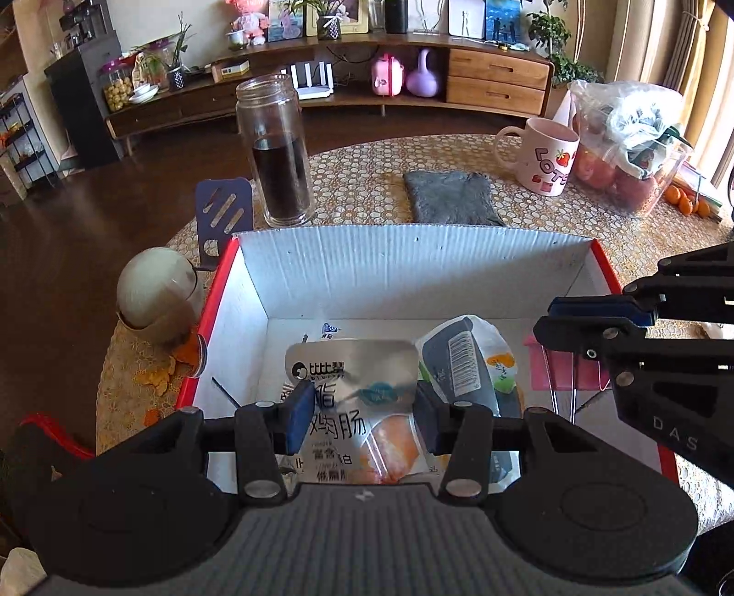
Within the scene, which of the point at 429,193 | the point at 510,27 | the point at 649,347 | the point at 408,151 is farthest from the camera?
the point at 510,27

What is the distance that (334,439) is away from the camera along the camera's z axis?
142 mm

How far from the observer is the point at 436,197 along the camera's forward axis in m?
0.408

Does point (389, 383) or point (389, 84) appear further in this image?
point (389, 84)

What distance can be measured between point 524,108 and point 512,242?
163.1 cm

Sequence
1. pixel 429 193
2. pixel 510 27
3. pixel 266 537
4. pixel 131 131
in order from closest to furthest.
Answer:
pixel 266 537
pixel 429 193
pixel 510 27
pixel 131 131

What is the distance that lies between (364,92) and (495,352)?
1764 mm

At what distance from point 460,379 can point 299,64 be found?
185.3cm

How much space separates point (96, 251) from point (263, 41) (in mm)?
1381

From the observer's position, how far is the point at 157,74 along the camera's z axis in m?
1.387

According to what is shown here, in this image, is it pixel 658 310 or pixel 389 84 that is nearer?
pixel 658 310

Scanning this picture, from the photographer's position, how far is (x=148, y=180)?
4.948 ft

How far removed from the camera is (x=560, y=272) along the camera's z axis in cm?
24.7

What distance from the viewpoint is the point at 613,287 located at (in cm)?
19.3

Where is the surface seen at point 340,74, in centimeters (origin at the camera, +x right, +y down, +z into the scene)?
(-12.7, -128.5, 159.7)

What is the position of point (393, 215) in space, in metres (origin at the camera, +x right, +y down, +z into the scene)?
(0.037, -0.109, 0.405)

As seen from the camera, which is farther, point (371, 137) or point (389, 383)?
point (371, 137)

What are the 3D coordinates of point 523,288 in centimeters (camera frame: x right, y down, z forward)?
(13.5, -1.4, 26.8)

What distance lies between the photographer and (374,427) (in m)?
0.139

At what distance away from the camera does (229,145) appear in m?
1.590

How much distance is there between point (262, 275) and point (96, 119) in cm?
229.1

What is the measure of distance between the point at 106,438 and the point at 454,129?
5.786 ft

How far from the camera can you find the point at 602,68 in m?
1.175
